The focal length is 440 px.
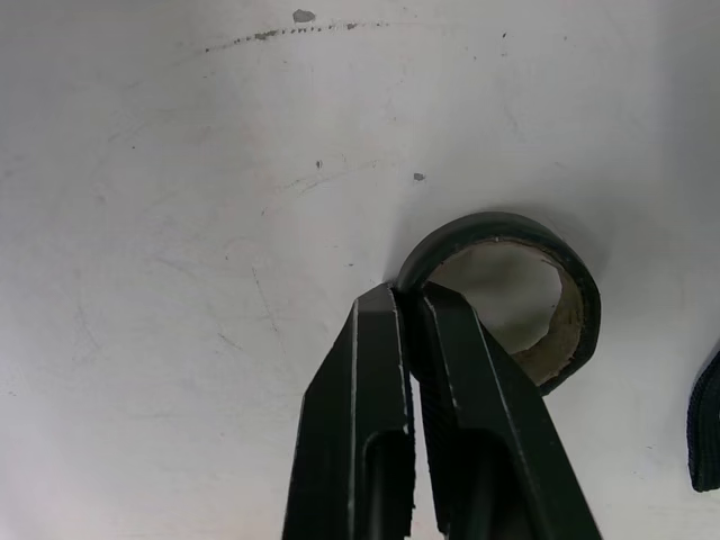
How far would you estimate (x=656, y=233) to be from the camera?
9.8 centimetres

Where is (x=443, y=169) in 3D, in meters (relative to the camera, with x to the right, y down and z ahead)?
(0.018, -0.022, 0.094)

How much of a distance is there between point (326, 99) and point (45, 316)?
0.296 ft

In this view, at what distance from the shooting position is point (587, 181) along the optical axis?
9.4 centimetres

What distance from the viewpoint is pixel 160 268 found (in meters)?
0.11

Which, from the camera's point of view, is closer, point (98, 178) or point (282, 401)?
point (98, 178)

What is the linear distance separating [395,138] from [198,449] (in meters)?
0.10

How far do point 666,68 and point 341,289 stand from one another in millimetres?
81

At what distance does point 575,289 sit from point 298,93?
7.1 cm

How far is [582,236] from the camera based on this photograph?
0.10 m

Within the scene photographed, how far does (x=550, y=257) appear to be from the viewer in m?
0.09

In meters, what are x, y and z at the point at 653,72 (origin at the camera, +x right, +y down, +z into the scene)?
(0.058, -0.039, 0.087)

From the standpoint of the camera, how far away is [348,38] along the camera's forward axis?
3.42 inches

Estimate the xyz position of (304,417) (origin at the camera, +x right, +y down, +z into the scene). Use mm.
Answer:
(-8, 21, 63)

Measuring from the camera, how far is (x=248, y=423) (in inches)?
4.90

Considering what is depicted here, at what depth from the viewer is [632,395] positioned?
4.52 inches

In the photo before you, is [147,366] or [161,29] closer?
[161,29]

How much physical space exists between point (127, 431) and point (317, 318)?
0.07 metres

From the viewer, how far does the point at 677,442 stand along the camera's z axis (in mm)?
122

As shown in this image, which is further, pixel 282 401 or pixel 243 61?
pixel 282 401
